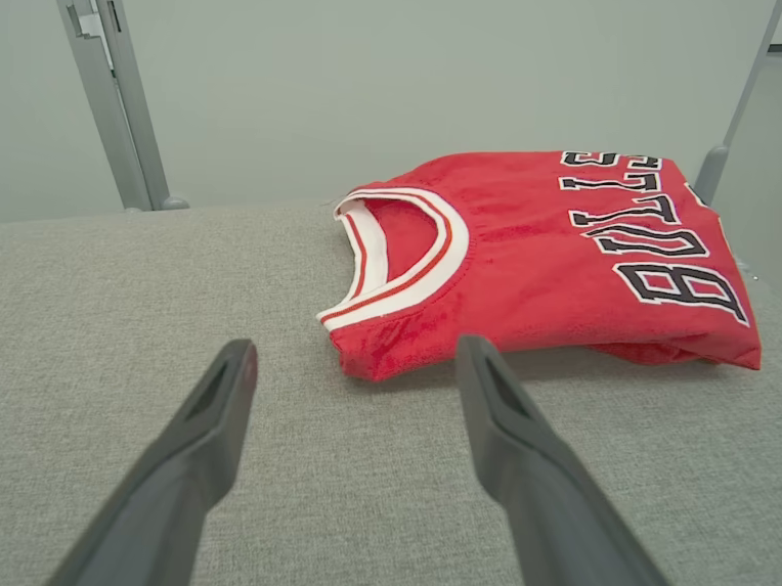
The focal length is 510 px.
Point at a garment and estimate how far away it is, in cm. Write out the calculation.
Position in the image: (535, 251)
Edge pixels: (355, 268), (732, 257)
Apparent span = √((732 − 355)² + (268 − 257)²) = 377 px
Physical span ≈ 19.9 cm
Depth = focal length × physical span ÷ apparent span = 510 × 19.9 ÷ 377 = 26.9 cm
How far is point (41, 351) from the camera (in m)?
0.275
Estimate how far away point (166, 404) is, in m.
0.242
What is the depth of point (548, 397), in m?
0.238
